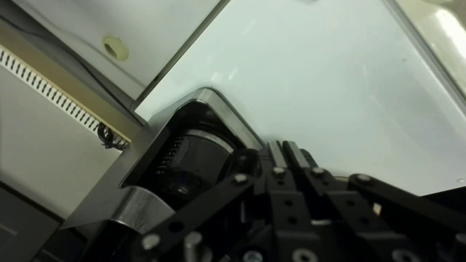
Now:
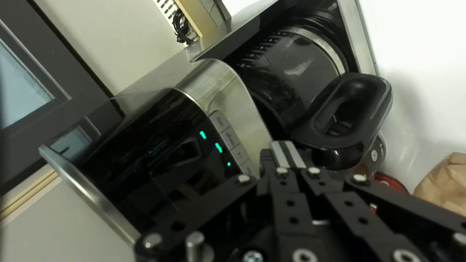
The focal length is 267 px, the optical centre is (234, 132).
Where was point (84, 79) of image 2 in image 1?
[26, 211]
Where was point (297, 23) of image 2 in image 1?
[191, 126]
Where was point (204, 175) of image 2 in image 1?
out of view
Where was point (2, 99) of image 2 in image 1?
out of view
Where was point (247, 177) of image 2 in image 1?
on the gripper
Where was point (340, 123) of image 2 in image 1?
hidden
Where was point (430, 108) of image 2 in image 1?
hidden
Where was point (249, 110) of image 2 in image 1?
[167, 212]
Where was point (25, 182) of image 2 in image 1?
out of view
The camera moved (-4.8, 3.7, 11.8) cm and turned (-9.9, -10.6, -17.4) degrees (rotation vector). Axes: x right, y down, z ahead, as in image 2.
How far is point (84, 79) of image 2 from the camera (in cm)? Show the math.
Match in image 1: (26, 211)
Lens distortion: small
With the camera's turn undone = (26, 211) rotated by (9.9, 10.6, 17.4) degrees = (93, 107)
Parallax in y = 107 - 79 = 28 px
Pixels from centre = 107 - 132 = -25 px
Depth = (focal length × move down - pixels from centre × move ahead) / parallax = (267 × 3.7 - (-25) × 11.8) / 28 = (987.9 - (-295)) / 28 = 1282.9 / 28 = 45.8 cm
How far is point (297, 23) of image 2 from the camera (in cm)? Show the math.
Match in image 1: (191, 126)
Lens distortion: small
With the camera's turn undone = (191, 126) rotated by (9.9, 10.6, 17.4) degrees = (251, 75)
Parallax in y = 75 - 23 = 52 px
Pixels from centre = 75 - 132 = -57 px
Depth = (focal length × move down - pixels from centre × move ahead) / parallax = (267 × 3.7 - (-57) × 11.8) / 52 = (987.9 - (-672.6)) / 52 = 1660.5 / 52 = 31.9 cm
